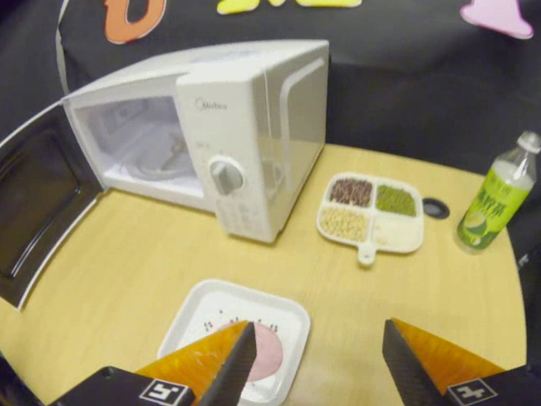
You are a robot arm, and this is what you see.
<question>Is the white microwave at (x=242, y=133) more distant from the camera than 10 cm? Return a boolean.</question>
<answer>true</answer>
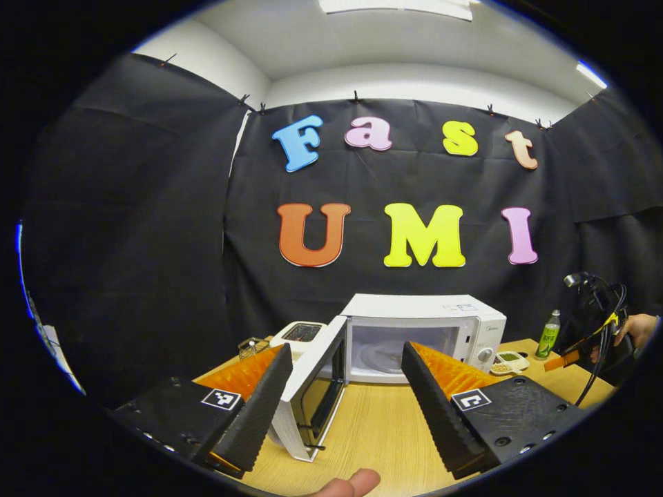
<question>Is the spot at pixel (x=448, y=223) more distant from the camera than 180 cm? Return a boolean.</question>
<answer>false</answer>
